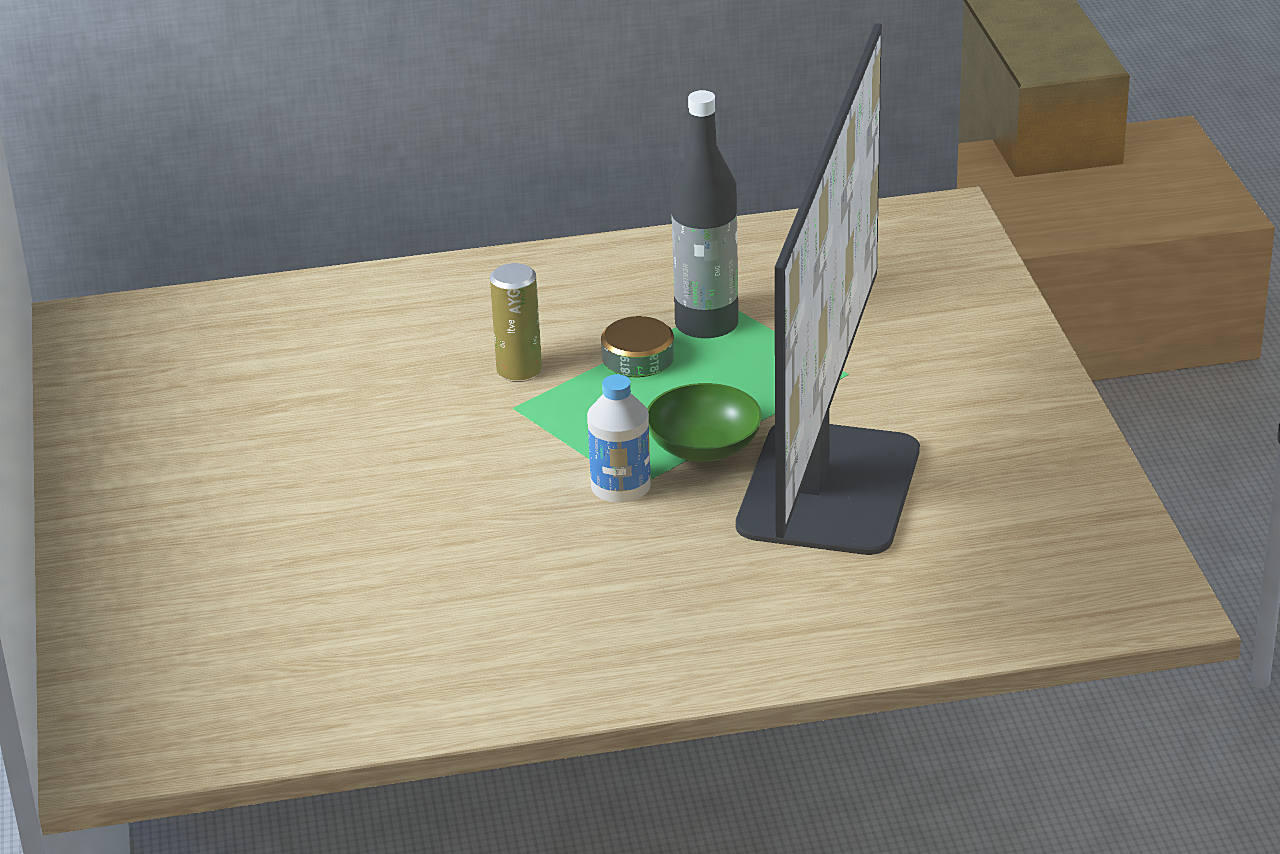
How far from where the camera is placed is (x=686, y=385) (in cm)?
316.6

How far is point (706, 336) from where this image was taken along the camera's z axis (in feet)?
10.88

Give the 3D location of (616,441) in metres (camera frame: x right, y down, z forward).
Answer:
(-0.025, 0.016, 3.007)

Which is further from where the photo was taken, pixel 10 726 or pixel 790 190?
pixel 790 190

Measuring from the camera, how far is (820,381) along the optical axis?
2.90 meters

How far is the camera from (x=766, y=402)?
10.508ft

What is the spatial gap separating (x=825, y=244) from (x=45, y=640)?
0.90m

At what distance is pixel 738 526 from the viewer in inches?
117.99

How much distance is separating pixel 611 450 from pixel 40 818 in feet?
2.38

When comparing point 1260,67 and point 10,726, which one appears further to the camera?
point 1260,67

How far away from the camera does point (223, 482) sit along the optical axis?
10.202ft

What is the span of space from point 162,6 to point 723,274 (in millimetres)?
761

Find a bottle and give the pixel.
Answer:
(619, 443)

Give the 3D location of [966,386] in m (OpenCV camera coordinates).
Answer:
(0.374, -0.046, 3.218)

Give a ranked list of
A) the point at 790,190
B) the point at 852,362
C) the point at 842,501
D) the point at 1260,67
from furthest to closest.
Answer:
the point at 1260,67 → the point at 790,190 → the point at 852,362 → the point at 842,501

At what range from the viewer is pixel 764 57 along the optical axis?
3585mm

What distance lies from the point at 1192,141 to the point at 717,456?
209.7 centimetres

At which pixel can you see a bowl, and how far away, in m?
(704,421), 3.166 m

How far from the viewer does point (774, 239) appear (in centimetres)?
349.9
